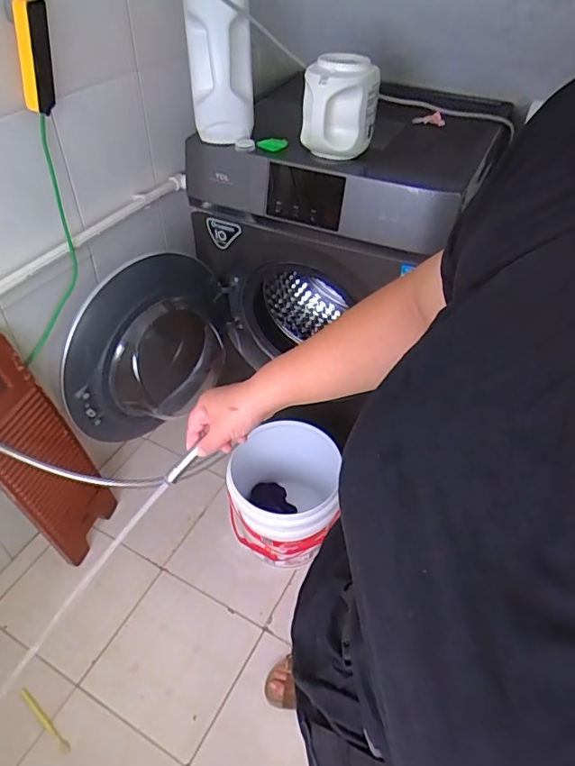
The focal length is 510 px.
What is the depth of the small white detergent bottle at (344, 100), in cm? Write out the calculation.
Endpoints: (340, 52), (340, 160)
Physical size: about 20.3 cm
Size in pixels = 160 - 52 = 108 px
Depth = focal length * physical size / size in pixels = 510 * 20.3 / 108 = 95.9 cm
